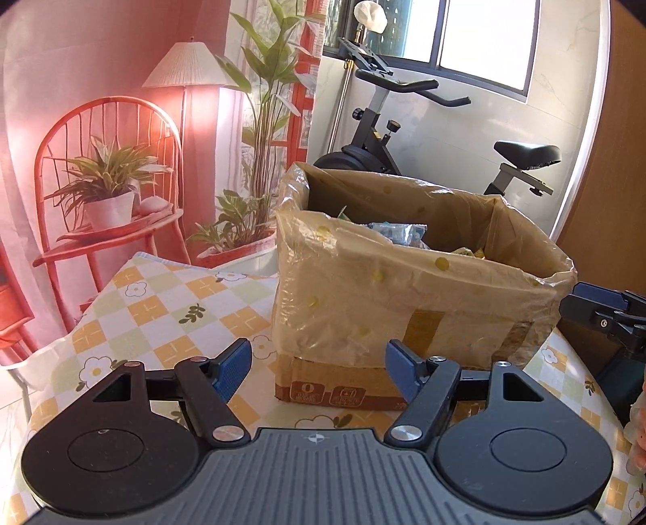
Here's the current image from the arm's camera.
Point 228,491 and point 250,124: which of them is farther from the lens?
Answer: Point 250,124.
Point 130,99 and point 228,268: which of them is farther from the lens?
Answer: Point 228,268.
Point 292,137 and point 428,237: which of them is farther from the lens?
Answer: Point 292,137.
